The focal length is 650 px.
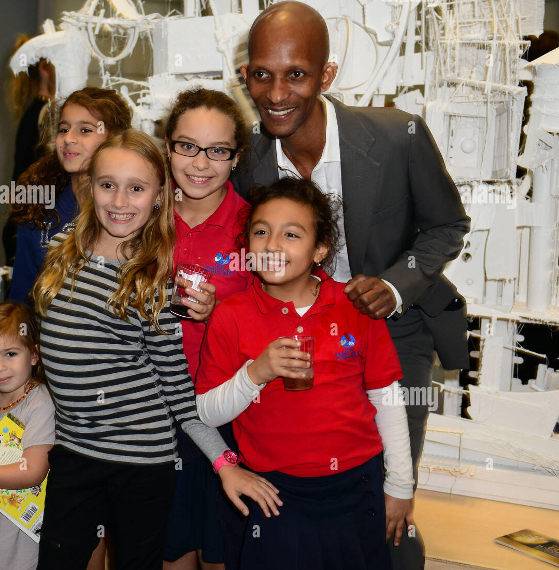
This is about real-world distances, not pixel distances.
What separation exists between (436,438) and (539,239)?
1.09m

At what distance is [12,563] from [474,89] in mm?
2775

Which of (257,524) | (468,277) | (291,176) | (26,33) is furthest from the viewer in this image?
(26,33)

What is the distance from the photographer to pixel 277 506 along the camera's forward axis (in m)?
1.74

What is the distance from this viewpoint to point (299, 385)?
5.33 ft

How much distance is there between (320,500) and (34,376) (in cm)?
99

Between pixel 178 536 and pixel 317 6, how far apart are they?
2.56 meters

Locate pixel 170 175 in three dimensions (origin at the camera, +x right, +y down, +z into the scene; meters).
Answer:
(-0.34, -0.34, 2.03)

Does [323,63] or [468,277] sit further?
[468,277]

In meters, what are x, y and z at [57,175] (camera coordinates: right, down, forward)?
(-0.83, -0.41, 2.42)

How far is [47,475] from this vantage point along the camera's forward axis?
74.5 inches

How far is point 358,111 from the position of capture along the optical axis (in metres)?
2.24

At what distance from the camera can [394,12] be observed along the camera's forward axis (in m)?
3.20

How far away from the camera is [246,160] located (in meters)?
2.22

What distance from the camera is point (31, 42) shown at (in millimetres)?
3413

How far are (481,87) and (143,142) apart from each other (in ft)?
6.17

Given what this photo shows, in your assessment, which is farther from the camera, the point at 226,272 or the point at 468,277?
the point at 468,277

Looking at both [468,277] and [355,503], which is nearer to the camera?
[355,503]

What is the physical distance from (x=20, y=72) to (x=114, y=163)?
213 centimetres

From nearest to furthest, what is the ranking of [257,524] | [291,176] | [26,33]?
[257,524] < [291,176] < [26,33]

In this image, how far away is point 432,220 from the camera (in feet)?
7.35

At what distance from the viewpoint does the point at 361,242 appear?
2189 millimetres

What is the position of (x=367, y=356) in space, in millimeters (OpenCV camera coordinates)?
(249, 204, 1867)
